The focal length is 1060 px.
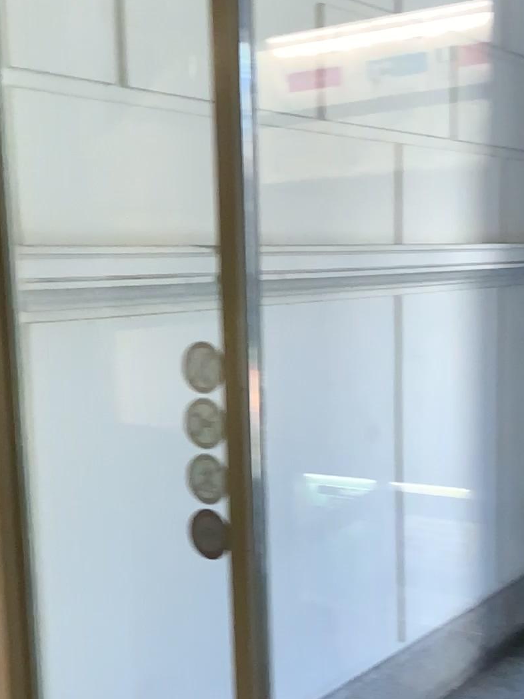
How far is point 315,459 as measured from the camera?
3.58 m

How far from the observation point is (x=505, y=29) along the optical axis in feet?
15.1

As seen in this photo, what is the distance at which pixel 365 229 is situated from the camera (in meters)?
3.83

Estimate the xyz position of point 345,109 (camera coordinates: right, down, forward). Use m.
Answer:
(0.28, -0.80, 3.67)

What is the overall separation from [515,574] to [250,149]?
103 inches

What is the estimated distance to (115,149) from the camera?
279 centimetres

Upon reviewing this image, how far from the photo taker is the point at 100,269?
266 cm

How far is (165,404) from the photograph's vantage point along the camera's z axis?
2.93 m

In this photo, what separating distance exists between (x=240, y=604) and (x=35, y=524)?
851 millimetres

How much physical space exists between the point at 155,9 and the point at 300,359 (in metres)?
1.18

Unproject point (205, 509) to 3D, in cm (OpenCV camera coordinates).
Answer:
(-11, 31, 204)

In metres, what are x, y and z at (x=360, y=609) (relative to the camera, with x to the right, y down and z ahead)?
(0.36, 0.95, 3.87)

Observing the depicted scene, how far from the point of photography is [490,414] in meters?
4.69

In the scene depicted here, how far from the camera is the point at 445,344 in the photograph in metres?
4.35

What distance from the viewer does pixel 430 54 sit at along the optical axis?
4125mm
